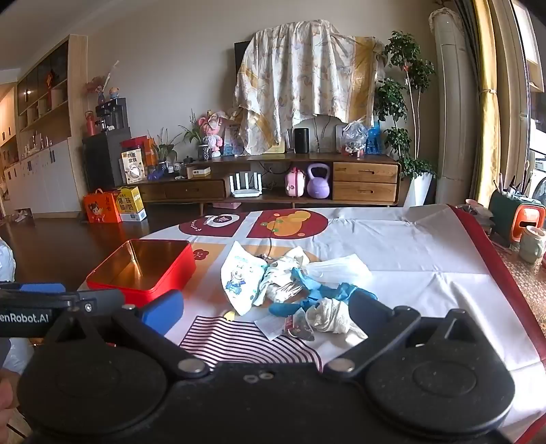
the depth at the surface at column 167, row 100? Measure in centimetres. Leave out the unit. 207.5
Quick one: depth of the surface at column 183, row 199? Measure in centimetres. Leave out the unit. 211.8
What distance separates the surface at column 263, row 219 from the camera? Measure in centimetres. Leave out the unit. 78.1
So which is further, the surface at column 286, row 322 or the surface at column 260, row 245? surface at column 260, row 245
